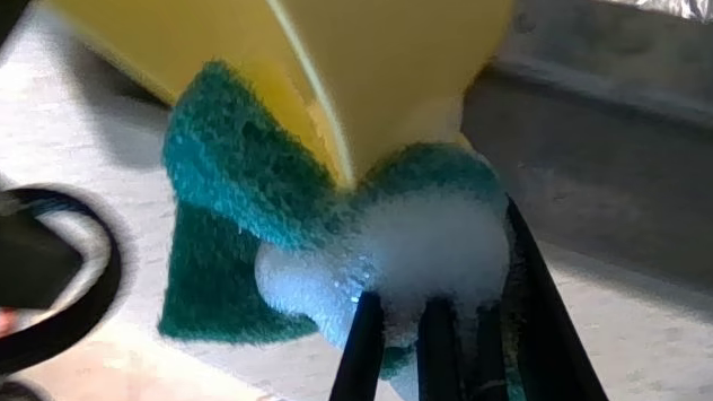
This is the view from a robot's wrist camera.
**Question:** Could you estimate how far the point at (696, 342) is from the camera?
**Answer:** 215 millimeters from the camera.

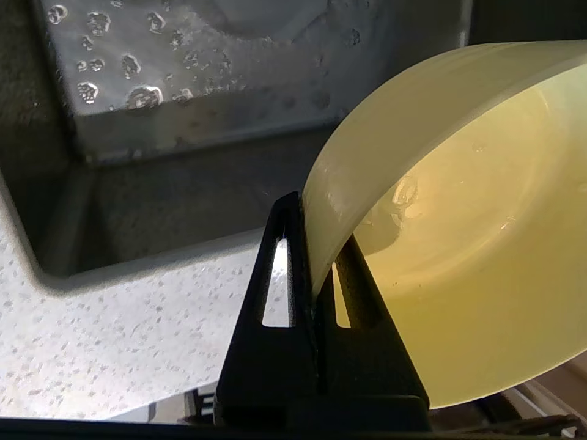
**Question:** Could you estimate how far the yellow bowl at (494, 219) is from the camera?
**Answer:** 167 millimeters from the camera.

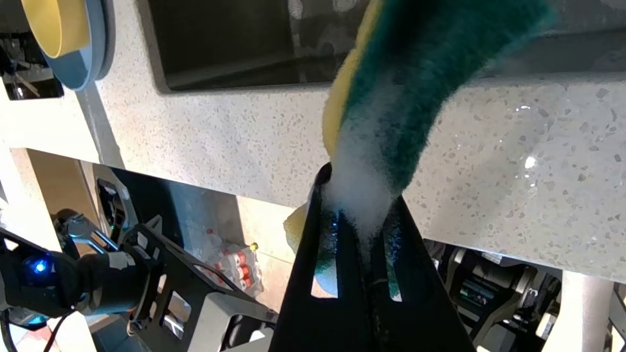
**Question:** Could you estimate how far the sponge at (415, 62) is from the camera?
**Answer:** 93 millimeters from the camera.

